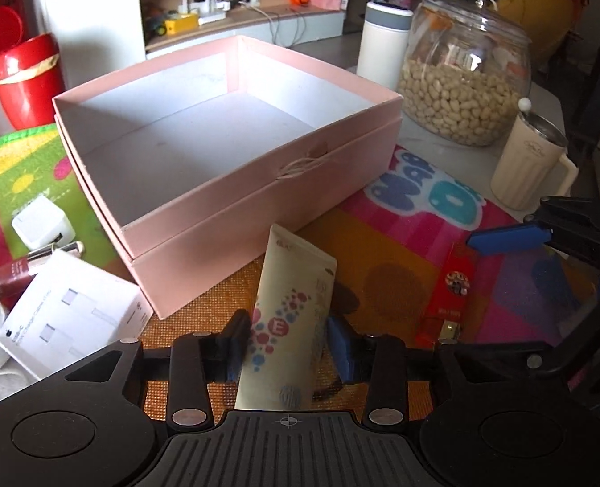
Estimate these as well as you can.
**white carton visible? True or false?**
True.

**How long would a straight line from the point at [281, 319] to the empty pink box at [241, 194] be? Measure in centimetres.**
5.8 centimeters.

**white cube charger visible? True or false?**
True.

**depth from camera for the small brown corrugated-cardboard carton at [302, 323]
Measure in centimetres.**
Not in this picture.

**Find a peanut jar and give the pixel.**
[464, 79]

